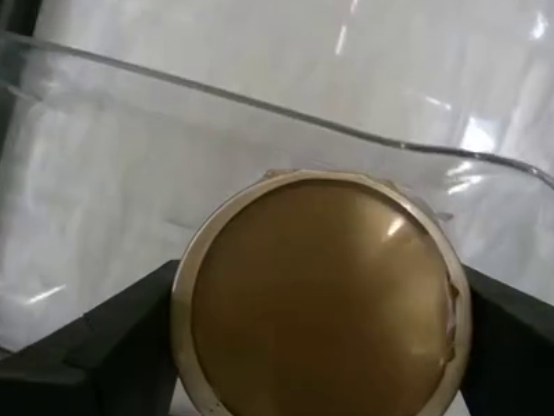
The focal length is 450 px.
Could you estimate how much farther the tan-brown lid at column 317, row 299 is from the camera than the spot at pixel column 94, row 360?
[a] 5.1 centimetres
[b] 2.7 centimetres

b

Is the spot at pixel column 542, row 342 or is the spot at pixel column 8, row 120 the farther one from the camera?
[a] the spot at pixel column 8, row 120
[b] the spot at pixel column 542, row 342

a

Say the depth of the spot at pixel column 380, row 212.
[a] 5.8 centimetres
[b] 9.0 centimetres

b

How far from the camera would you say the spot at pixel column 20, row 214 is?
[a] 24.6 centimetres
[b] 40.8 centimetres

a

I want to know how far the spot at pixel column 299, row 49 is from the camera.
[a] 22.2 centimetres
[b] 11.5 centimetres

a

what depth is the spot at pixel column 55, row 238 at
[a] 53.7 centimetres
[b] 24.4 centimetres

b

